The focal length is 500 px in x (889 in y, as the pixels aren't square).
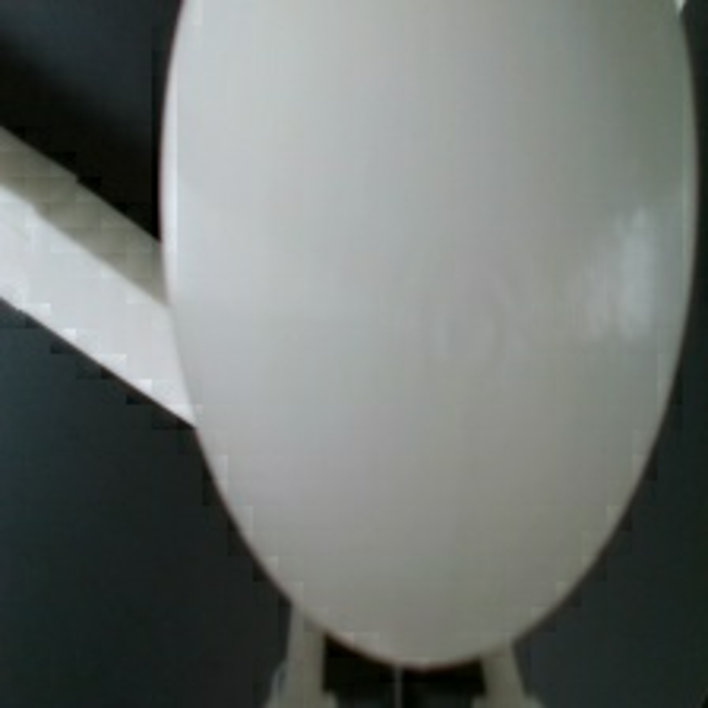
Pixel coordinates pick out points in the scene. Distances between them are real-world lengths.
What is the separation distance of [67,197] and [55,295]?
0.078ft

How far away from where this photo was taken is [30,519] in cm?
21.5

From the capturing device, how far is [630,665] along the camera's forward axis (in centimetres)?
25.1

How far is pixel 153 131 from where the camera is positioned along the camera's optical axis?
185 millimetres

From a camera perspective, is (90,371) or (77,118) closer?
(77,118)

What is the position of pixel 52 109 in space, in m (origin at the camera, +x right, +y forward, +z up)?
(-0.112, 0.182, 0.049)

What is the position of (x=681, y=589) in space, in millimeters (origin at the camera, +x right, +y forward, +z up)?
(156, 243, -66)

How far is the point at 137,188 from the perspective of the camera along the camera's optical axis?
18.9 cm

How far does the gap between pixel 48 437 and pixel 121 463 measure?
2.9 cm

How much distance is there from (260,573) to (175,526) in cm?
3.9

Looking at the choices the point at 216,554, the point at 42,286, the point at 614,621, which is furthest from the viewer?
the point at 614,621

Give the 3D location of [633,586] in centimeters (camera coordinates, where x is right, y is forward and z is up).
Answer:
(13.2, 24.1, -6.4)

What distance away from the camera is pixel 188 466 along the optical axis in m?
0.214

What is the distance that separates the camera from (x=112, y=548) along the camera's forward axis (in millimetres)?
220

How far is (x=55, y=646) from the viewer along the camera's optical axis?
0.752 feet

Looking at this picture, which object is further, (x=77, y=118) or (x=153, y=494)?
(x=153, y=494)

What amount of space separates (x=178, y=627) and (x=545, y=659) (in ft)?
0.577

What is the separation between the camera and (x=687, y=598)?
0.244 metres

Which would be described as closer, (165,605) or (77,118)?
(77,118)

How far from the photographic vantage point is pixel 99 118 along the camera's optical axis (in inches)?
7.22

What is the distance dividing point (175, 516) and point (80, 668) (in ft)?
0.216

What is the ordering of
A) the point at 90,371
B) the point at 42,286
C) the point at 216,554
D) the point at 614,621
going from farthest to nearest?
1. the point at 614,621
2. the point at 216,554
3. the point at 90,371
4. the point at 42,286

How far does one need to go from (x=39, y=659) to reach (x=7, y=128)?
136mm
